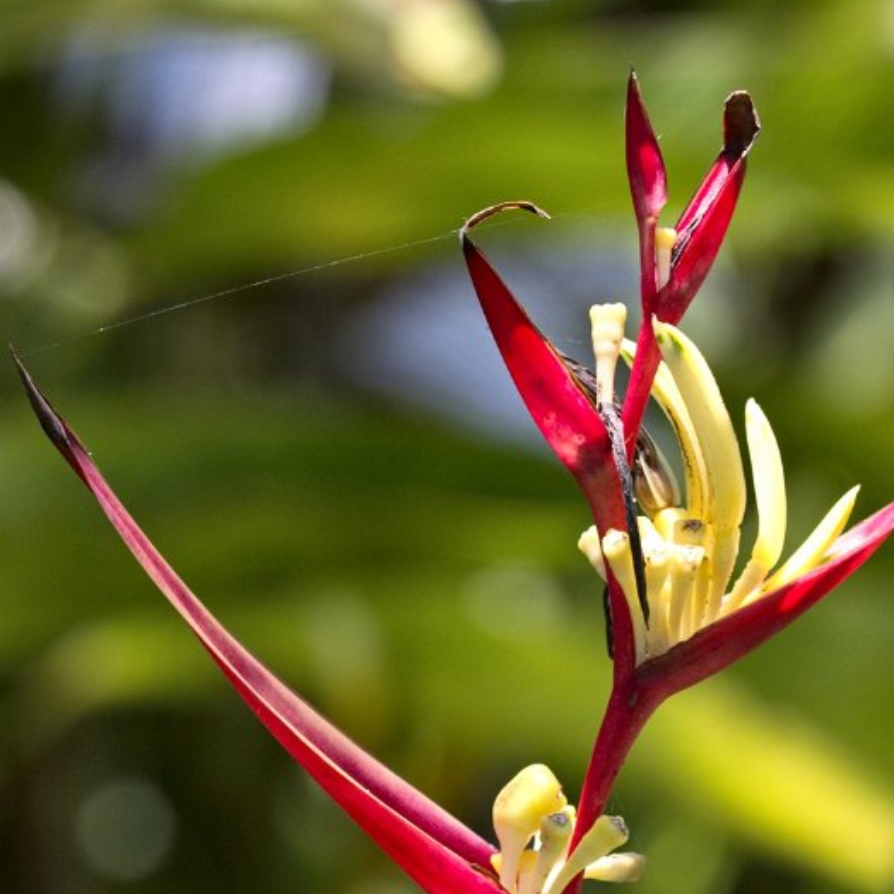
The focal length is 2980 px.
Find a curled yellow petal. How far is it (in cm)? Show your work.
Position in the image: (816, 542)
Endpoints: (775, 588), (858, 486)
Apparent size = √((858 − 775)² + (588 − 486)²) = 132 px
True size ≈ 2.0 cm
Depth = focal length × true size / apparent size = 2980 × 2.0 / 132 = 45.2 cm
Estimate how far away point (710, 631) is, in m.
0.44
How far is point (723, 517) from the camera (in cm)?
45.6
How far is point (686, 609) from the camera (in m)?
0.45
